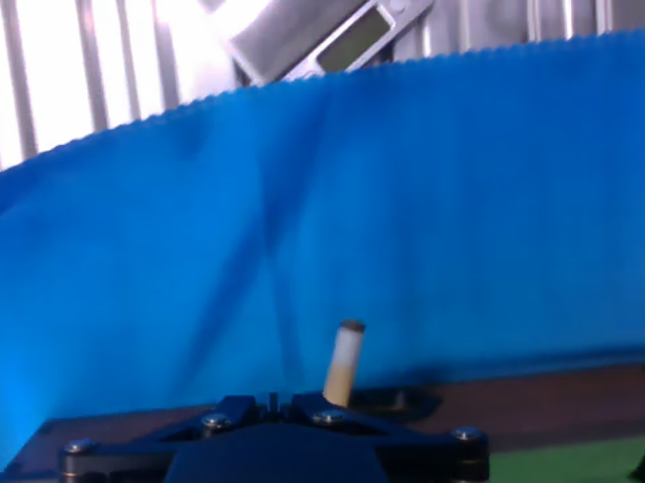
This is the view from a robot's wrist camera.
(1) If you stretched a string from the spot at pixel x=90, y=22 straight to the spot at pixel x=520, y=161, how long would it be?
Options: 3 cm | 25 cm | 12 cm | 6 cm
Solution: 25 cm
(2) If you stretched a string from the spot at pixel x=411, y=228 straight to the spot at pixel x=242, y=199, how long would it be?
Options: 10 cm | 14 cm | 7 cm
Solution: 10 cm
(3) If you stretched a string from the spot at pixel x=210, y=303 straight to the spot at pixel x=575, y=248, how long would it be?
Options: 15 cm | 21 cm
Solution: 21 cm
